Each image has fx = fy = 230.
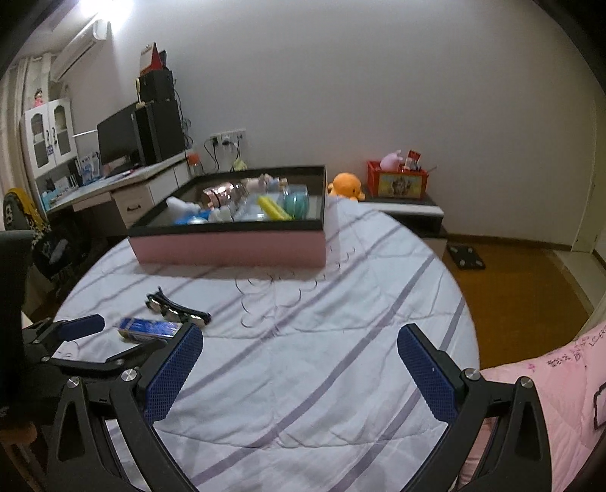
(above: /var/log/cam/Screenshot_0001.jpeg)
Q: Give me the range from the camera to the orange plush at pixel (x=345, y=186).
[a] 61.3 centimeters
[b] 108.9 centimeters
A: [b]
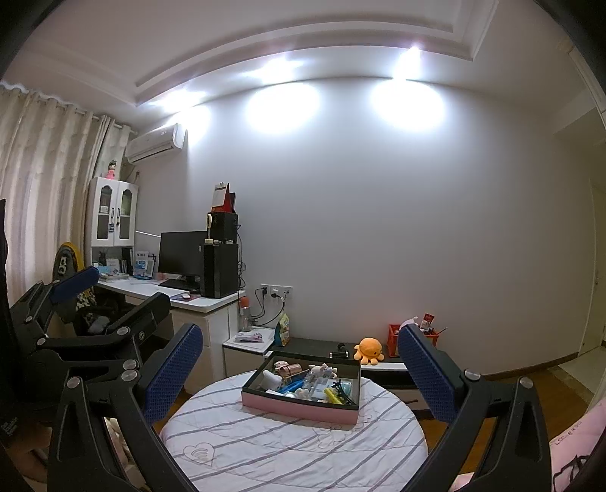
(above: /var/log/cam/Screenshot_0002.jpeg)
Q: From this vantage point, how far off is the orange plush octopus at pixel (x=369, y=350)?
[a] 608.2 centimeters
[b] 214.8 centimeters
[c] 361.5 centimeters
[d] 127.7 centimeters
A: [d]
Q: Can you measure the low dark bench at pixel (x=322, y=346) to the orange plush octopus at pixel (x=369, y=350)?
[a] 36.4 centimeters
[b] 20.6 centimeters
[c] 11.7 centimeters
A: [a]
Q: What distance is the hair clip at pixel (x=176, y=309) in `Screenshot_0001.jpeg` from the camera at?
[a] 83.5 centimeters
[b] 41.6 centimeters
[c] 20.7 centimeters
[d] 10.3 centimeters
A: [c]
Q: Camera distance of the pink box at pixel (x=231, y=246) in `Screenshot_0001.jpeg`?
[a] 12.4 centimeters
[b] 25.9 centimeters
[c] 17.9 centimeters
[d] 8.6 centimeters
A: [b]
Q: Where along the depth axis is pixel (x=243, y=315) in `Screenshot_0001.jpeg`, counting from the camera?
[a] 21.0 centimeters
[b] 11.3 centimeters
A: [a]
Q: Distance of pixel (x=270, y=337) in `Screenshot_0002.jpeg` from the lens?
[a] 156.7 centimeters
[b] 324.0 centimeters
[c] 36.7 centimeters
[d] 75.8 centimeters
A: [a]
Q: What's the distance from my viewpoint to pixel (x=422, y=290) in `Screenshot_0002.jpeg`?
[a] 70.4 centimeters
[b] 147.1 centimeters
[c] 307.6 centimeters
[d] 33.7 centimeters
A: [b]
